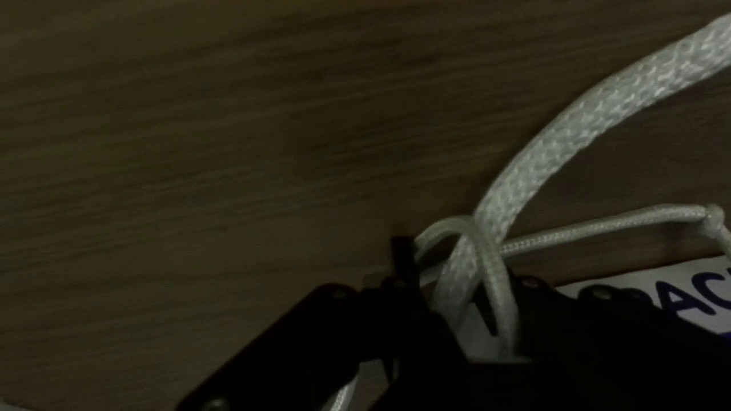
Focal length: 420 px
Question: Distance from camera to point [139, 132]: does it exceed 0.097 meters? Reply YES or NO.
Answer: YES

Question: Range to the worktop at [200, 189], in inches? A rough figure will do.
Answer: 6 inches

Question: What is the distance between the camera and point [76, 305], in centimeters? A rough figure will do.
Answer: 18 centimeters

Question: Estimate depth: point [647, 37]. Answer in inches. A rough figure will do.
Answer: 5 inches

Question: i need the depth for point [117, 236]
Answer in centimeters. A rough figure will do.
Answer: 16 centimeters

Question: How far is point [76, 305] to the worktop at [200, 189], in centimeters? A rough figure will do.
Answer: 9 centimeters

